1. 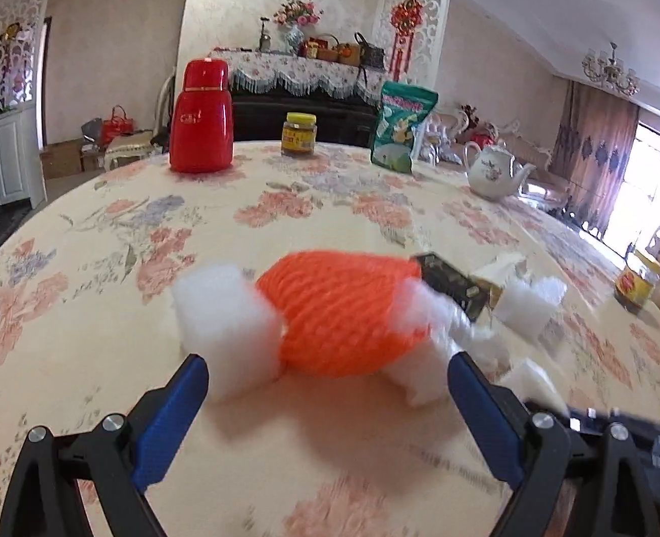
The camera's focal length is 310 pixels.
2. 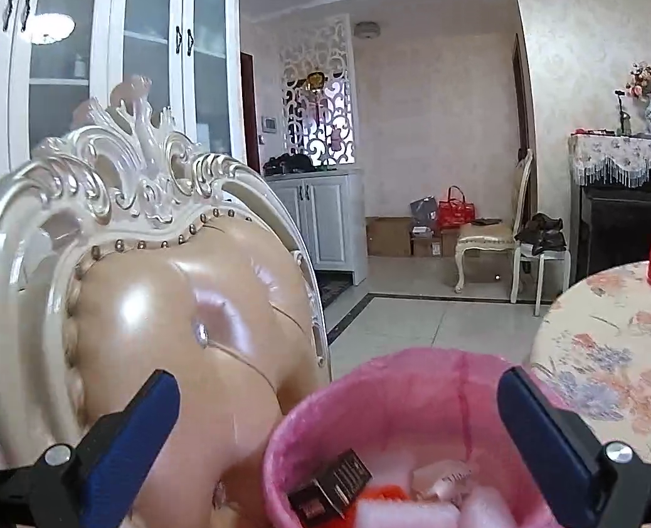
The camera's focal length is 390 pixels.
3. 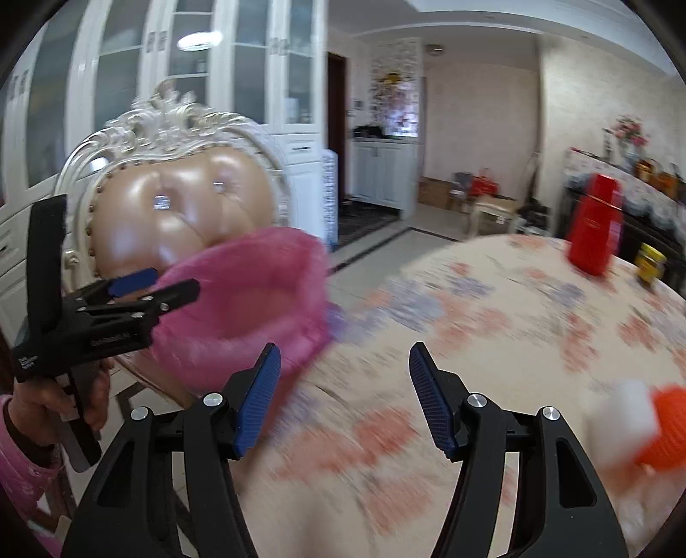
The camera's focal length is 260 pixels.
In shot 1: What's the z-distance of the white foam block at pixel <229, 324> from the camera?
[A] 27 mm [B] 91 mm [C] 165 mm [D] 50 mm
C

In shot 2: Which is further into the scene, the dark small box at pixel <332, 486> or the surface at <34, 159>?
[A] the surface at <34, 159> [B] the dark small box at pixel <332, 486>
B

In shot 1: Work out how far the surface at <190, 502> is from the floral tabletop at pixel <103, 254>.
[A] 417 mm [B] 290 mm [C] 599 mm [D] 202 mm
B

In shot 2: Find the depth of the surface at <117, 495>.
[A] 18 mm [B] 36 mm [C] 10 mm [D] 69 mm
D

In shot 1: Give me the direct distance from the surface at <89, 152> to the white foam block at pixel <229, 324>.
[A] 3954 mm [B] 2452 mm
A

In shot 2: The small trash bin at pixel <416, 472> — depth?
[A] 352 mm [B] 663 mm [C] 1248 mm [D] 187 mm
A

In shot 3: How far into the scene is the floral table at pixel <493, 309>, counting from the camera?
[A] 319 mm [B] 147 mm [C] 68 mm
A

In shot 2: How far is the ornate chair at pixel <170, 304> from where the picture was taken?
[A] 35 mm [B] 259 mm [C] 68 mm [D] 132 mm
B

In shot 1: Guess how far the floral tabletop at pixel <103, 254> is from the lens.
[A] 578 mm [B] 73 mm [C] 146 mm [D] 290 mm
D

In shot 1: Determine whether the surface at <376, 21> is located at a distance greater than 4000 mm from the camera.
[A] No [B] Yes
A

